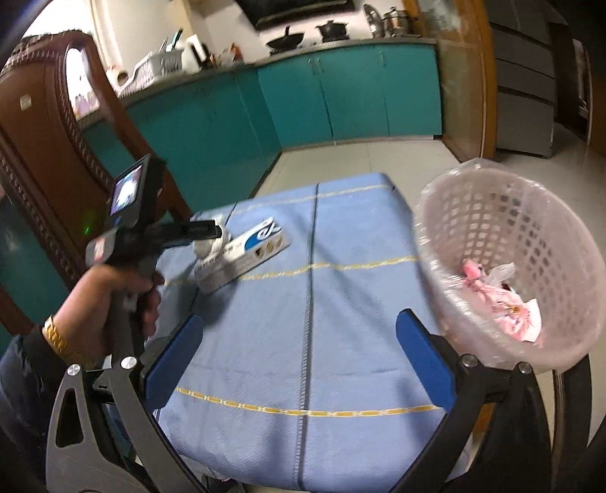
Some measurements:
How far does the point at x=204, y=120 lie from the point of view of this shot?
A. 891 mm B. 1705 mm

A

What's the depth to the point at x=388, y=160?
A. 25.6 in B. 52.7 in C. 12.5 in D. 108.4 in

B

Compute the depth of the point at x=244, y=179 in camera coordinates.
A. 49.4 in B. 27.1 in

A

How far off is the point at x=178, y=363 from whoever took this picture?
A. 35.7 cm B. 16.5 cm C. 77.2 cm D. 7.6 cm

D

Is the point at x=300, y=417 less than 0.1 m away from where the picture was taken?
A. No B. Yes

A

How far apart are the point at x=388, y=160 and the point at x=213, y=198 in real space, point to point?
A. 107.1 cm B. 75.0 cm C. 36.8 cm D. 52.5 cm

A

